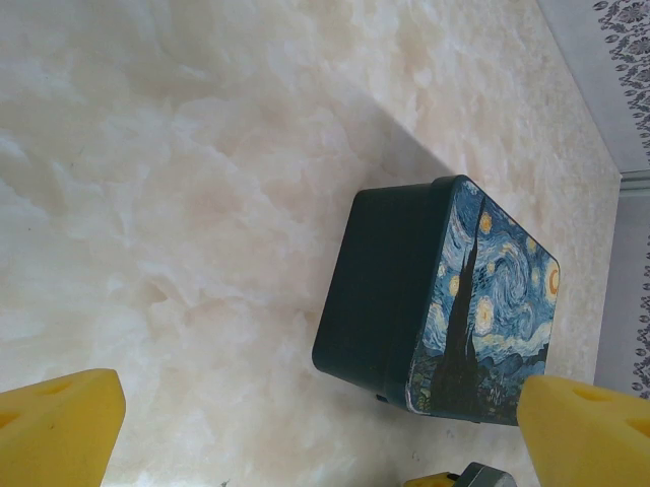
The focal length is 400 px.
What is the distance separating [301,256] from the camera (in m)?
0.240

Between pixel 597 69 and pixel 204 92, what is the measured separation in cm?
62.0

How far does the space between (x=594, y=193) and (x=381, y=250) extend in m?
0.573

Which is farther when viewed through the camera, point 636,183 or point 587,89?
point 636,183

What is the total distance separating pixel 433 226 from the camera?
0.693 ft

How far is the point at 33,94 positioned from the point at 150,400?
0.449ft

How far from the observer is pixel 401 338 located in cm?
20.0

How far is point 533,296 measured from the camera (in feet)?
0.930

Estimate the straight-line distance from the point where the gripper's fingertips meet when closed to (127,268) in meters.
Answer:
0.120

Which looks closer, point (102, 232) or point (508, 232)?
point (102, 232)

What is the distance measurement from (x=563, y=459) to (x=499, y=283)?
18.1cm

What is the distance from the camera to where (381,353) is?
20.8 cm

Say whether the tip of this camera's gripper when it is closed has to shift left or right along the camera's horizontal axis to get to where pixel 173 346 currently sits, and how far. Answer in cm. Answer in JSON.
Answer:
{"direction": "left", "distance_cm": 7.0}

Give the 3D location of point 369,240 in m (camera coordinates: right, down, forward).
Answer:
(0.031, -0.004, 0.243)

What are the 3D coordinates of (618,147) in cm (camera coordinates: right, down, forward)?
(53.8, -17.8, 70.9)

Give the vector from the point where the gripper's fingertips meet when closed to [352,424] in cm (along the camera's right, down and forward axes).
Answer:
(2.3, 8.8, 18.0)

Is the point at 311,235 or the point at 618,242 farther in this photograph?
the point at 618,242

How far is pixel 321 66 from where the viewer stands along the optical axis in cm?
24.6

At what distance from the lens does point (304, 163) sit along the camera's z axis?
0.786 ft

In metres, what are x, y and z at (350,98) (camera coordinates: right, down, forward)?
(0.022, -0.098, 0.264)

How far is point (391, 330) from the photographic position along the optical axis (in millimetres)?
208

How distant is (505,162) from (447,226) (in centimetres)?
25.9

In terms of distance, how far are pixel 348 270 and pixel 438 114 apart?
6.74 inches

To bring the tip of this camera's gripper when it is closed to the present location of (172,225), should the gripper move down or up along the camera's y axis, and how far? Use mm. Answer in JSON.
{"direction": "up", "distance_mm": 44}

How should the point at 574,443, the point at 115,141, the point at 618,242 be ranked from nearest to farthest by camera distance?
the point at 574,443 → the point at 115,141 → the point at 618,242

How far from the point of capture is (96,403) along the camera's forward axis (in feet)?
0.276

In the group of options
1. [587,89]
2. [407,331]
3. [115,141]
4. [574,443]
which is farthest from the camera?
[587,89]
